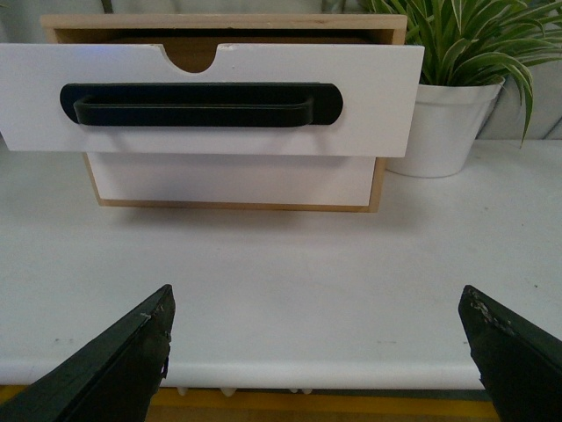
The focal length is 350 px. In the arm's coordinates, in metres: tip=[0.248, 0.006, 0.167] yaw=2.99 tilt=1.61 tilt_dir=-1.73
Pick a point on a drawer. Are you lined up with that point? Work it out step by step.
Drawer: at (369, 97)
Going straight down, the gripper lands: below the picture
Offset right in the picture ≈ 0.055 m
Offset up in the picture ≈ 0.181 m
Picture right, in the arm's axes = (cos(yaw), sin(yaw)) = (cos(2.99), sin(2.99)) = (-0.989, 0.151)
Picture up, in the arm's axes = (-sin(yaw), cos(yaw)) = (-0.151, -0.989)
Move = offset right · picture right + offset up · picture up = 0.055 · (-0.989, 0.151) + 0.181 · (-0.151, -0.989) = (-0.082, -0.171) m
Goal = tip + move = (0.248, 0.006) + (-0.082, -0.171) = (0.166, -0.165) m
Length of the move = √((-0.082)² + (-0.171)²) = 0.190 m
Lined up (within 0.02 m)? 0.190 ≥ 0.02, so no
